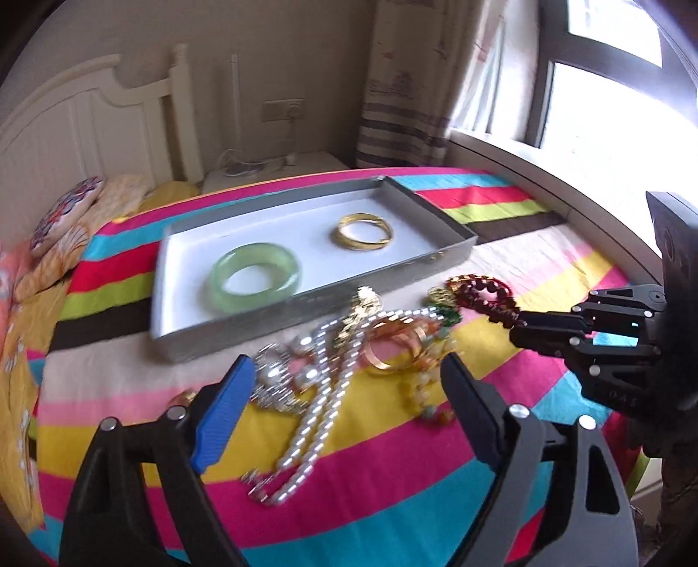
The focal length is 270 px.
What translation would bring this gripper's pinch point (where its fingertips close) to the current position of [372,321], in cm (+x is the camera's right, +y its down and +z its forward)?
(1.7, -1.1, 5.4)

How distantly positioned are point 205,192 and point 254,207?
0.60m

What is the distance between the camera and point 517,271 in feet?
0.84

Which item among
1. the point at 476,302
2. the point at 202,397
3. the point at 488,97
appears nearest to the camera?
the point at 202,397

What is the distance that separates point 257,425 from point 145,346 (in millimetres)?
121

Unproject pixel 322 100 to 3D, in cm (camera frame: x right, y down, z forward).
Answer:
(-10.4, -75.7, 90.3)

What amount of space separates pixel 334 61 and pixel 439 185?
0.84 metres

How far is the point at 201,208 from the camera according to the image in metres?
0.34

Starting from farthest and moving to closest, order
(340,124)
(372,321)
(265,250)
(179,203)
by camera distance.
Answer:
(340,124) → (179,203) → (265,250) → (372,321)

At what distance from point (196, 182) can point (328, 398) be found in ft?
3.40

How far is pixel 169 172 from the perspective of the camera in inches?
31.75

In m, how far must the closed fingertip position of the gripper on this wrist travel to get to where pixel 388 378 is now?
0.05

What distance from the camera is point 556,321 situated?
0.14 meters

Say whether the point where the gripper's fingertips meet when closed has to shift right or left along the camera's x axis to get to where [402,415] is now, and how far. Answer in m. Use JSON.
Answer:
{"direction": "right", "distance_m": 0.033}

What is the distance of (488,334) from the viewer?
7.68 inches

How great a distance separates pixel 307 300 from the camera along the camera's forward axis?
18.4 centimetres

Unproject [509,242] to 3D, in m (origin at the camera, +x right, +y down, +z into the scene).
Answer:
(0.210, -0.058, 0.303)

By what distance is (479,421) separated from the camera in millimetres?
70

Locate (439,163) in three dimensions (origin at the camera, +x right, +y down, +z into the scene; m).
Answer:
(0.249, -0.339, 0.653)

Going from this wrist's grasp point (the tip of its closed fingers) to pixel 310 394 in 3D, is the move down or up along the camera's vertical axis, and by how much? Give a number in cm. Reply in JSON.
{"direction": "down", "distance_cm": 3.1}

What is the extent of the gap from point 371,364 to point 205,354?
0.390ft

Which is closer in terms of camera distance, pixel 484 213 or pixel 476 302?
pixel 476 302

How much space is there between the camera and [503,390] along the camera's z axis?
0.16 metres

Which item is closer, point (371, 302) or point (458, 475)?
point (458, 475)

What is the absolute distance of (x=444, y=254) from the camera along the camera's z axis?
23.3 cm

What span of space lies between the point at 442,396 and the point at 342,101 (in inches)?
45.17

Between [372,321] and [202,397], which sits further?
[372,321]
